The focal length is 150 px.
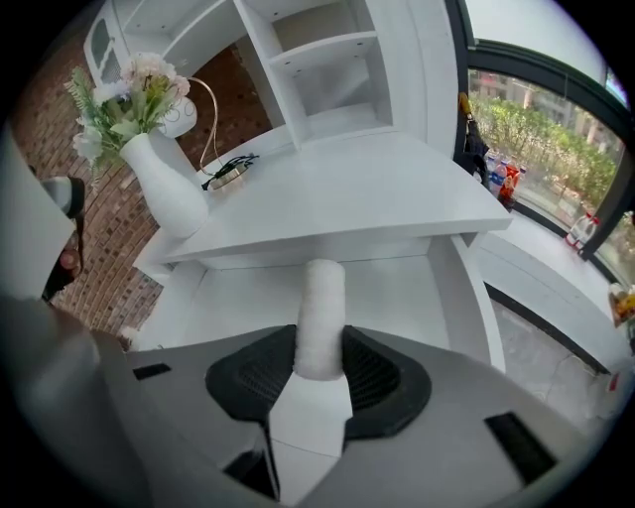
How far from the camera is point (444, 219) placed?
10.3 cm

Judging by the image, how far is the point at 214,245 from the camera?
0.178 meters

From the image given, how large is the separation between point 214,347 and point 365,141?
1.325ft

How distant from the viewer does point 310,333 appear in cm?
10.1

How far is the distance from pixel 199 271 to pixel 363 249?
0.417 metres

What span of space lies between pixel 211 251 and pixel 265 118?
4.069 ft

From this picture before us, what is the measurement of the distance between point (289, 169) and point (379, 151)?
18.0 cm

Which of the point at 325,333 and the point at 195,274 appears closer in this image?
the point at 325,333

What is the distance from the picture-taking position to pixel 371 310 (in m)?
0.196

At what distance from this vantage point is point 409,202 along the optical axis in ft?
0.415

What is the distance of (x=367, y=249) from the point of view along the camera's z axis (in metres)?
0.227

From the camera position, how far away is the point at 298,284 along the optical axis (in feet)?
0.838

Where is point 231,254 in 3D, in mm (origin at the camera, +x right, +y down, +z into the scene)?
(-111, 2, 173)

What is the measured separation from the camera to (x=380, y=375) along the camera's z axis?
0.060 m

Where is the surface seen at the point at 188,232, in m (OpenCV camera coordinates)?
(-0.246, -0.038, 0.226)

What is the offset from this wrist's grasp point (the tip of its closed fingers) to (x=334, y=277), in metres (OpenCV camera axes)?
(0.019, -0.033, 0.013)

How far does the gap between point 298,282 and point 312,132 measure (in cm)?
53.9

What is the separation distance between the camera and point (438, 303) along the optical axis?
171 mm

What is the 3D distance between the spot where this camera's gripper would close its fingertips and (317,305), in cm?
1.5

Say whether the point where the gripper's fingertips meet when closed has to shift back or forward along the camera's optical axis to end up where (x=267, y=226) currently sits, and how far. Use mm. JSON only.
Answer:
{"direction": "forward", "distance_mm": 60}

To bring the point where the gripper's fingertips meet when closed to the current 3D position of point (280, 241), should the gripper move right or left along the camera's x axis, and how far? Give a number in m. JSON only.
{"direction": "left", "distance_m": 0.032}

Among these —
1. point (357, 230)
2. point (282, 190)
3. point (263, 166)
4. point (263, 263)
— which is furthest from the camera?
point (263, 166)

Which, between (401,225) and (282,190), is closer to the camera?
(401,225)

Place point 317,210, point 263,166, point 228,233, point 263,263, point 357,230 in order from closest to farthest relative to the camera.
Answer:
1. point 357,230
2. point 317,210
3. point 228,233
4. point 263,263
5. point 263,166

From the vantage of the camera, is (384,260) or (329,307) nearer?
(329,307)

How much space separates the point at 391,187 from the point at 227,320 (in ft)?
1.135

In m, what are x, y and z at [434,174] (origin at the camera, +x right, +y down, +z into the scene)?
(0.142, -0.097, 0.146)
